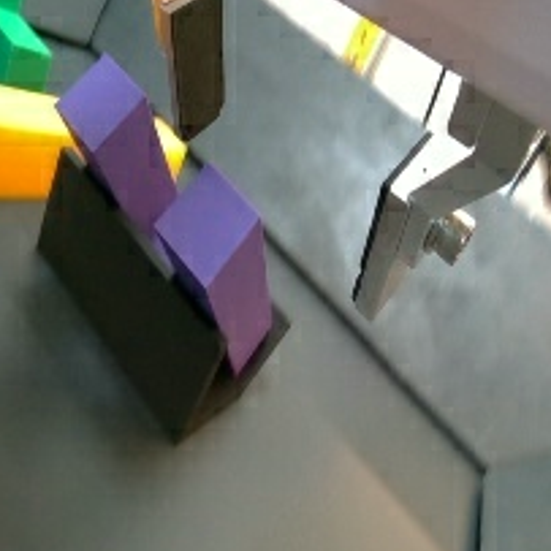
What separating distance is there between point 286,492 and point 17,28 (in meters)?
0.30

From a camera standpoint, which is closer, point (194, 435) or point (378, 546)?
point (194, 435)

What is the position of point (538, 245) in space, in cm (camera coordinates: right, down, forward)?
(25.6, -2.2, 42.7)

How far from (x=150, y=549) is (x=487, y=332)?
1.114ft

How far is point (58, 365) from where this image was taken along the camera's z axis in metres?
0.19

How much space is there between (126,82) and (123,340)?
9.0cm

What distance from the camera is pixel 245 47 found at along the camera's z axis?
505 millimetres

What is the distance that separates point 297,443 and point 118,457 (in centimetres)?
10.9

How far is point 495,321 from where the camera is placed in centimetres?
39.9

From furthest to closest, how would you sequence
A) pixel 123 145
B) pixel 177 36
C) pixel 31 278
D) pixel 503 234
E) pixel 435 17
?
pixel 503 234 → pixel 31 278 → pixel 123 145 → pixel 177 36 → pixel 435 17

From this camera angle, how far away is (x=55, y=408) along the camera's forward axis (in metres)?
0.17

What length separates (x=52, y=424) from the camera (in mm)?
166

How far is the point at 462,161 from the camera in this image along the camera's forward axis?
0.307 ft

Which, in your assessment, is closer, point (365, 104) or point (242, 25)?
point (365, 104)

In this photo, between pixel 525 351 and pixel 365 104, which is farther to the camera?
pixel 365 104

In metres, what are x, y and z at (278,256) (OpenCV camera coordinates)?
(0.002, -0.014, 0.420)

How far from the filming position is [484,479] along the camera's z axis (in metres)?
0.34

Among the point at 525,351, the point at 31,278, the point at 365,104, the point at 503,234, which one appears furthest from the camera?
the point at 365,104

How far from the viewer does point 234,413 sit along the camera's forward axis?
23.4 cm

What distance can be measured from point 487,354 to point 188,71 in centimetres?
34.4

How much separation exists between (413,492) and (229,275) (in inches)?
7.61

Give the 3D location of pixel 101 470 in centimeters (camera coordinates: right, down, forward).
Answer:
(-7.0, 5.9, 16.6)

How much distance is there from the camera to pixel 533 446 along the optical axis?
364mm
